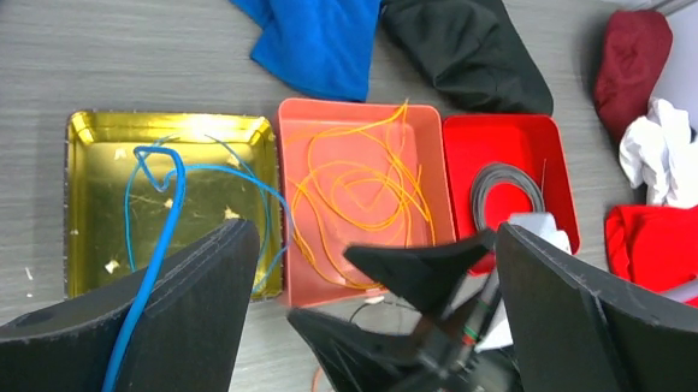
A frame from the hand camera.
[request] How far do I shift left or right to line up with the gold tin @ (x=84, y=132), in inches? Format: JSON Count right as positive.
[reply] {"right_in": -10.2}
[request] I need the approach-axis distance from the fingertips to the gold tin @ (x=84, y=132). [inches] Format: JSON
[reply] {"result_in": 8.2}
